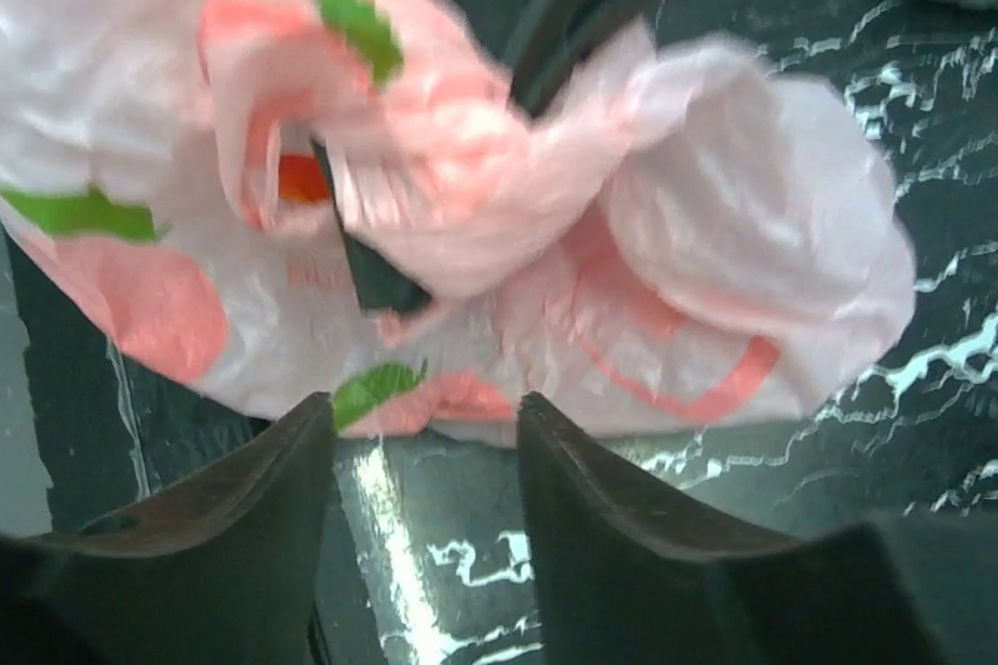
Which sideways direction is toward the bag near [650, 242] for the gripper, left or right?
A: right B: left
A

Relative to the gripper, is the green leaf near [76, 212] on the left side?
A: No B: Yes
B

